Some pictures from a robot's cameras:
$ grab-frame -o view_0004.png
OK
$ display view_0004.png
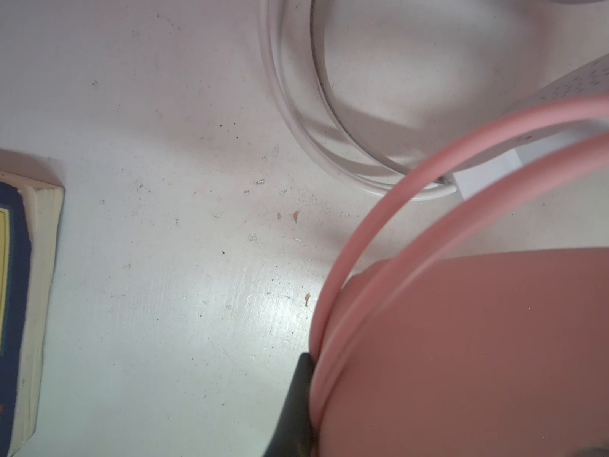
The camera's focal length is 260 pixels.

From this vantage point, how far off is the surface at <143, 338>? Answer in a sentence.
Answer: Judging by eye, the surface at <143, 338> is 8.0 in from the camera.
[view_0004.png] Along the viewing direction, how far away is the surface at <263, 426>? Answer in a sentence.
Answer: The camera's distance to the surface at <263, 426> comes out to 9.0 in.
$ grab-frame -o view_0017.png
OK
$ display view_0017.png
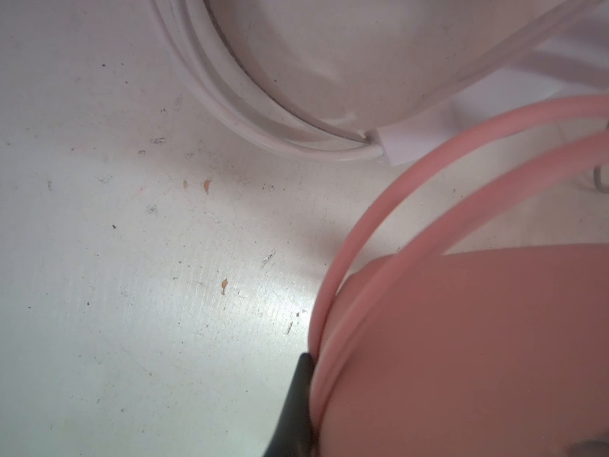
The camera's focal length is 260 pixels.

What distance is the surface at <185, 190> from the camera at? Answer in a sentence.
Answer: In this image, the depth of the surface at <185, 190> is roughly 6.4 in.
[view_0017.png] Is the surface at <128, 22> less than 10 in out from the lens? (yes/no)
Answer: yes
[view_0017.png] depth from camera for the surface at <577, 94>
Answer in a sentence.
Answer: The range from the camera to the surface at <577, 94> is 3.5 in.
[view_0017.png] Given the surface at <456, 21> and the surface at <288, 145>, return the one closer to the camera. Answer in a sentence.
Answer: Of the surface at <456, 21> and the surface at <288, 145>, nearest the camera position is the surface at <288, 145>.
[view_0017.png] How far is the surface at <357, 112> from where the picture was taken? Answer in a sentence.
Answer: The depth of the surface at <357, 112> is 6.5 in.
